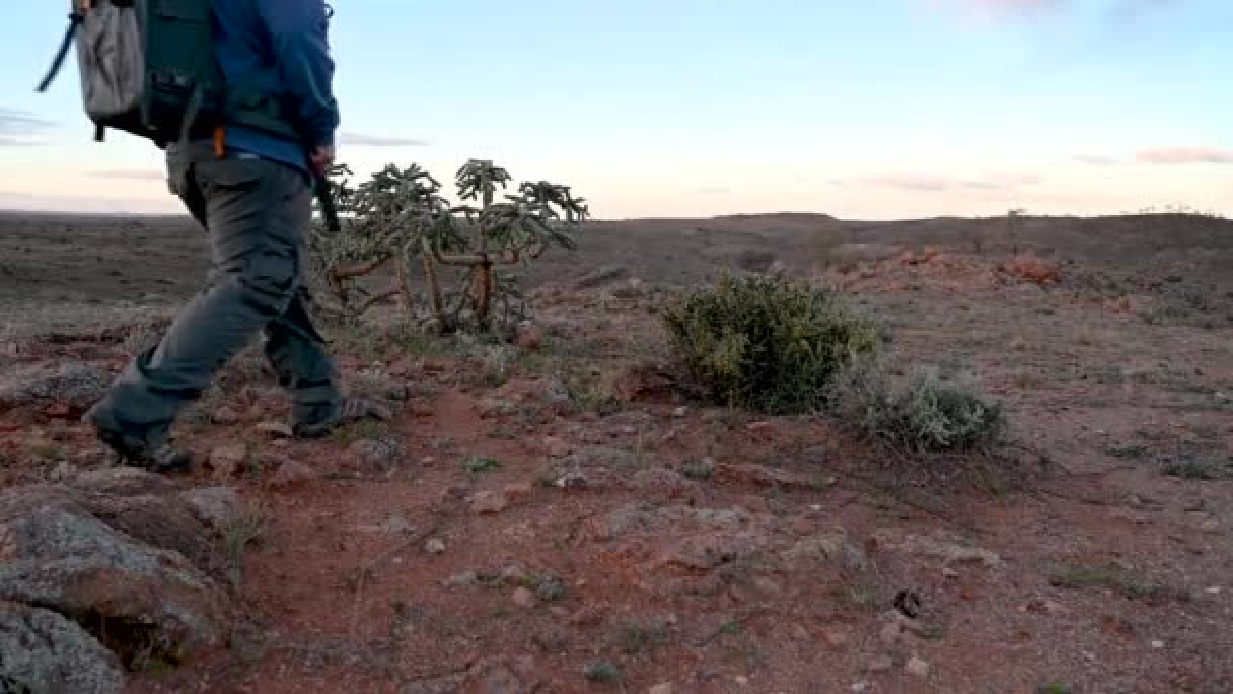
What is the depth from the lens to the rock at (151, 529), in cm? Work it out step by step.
Edges: (85, 500), (211, 553)
Physical span parallel to the image plane ~ 34.3 cm
Span in the image = sqrt((211 - 85)**2 + (553 - 500)**2) = 137 px
Focal length ~ 1200 px
Distance from the camera = focal length * physical span / span in the image = 1200 * 34.3 / 137 = 300.4 cm
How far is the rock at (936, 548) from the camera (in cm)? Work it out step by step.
Edges: (873, 537), (999, 561)
Physical span parallel to the image plane ~ 37.6 cm
Span in the image = sqrt((999 - 873)**2 + (561 - 537)**2) = 128 px
Distance from the camera = focal length * physical span / span in the image = 1200 * 37.6 / 128 = 352.5 cm
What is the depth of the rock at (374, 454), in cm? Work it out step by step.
Edges: (347, 450), (401, 454)
Physical span parallel to the image plane ~ 17.9 cm
Span in the image = sqrt((401 - 347)**2 + (454 - 450)**2) = 54 px
Distance from the camera = focal length * physical span / span in the image = 1200 * 17.9 / 54 = 397.8 cm
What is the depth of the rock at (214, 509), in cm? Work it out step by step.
Edges: (182, 497), (238, 497)
Physical span parallel to the image plane ~ 15.2 cm
Span in the image = 238 - 182 = 56 px
Distance from the camera = focal length * physical span / span in the image = 1200 * 15.2 / 56 = 325.7 cm
